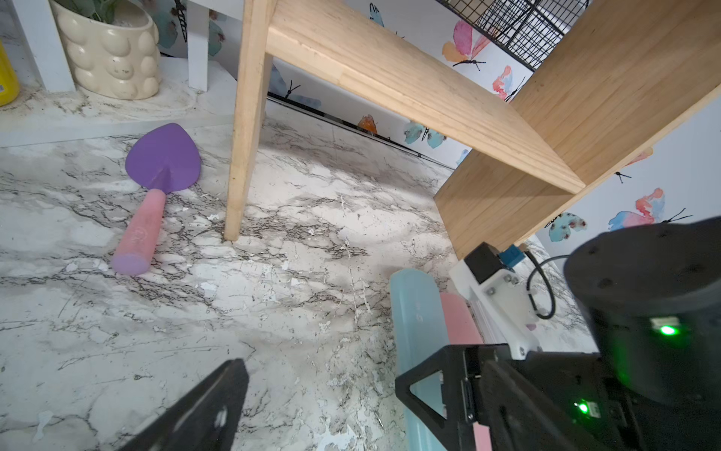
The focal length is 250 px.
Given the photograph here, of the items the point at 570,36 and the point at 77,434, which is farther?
the point at 570,36

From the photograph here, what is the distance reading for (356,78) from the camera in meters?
0.183

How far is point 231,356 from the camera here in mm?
229

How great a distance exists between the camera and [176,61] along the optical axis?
0.420 m

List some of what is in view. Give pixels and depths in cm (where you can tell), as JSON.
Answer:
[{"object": "teal case", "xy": [417, 312]}, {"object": "purple trowel", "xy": [163, 156], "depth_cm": 31.0}]

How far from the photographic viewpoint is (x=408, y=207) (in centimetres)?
50.1

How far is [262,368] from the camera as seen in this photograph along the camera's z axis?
23.3 cm

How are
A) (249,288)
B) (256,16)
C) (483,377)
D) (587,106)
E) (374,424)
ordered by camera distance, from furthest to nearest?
(587,106) → (249,288) → (374,424) → (256,16) → (483,377)

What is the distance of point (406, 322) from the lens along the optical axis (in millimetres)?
245

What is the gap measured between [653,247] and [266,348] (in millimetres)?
274

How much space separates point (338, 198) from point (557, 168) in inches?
11.75

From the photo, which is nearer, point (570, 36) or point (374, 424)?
point (374, 424)

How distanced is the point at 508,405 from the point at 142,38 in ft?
1.524

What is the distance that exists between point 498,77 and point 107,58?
0.700 meters

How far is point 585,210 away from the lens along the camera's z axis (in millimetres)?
649

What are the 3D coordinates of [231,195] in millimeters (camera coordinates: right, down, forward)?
(-131, -31, 250)

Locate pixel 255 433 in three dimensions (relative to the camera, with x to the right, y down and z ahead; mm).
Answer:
(-88, 154, 204)

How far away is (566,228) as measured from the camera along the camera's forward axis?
26.84 inches
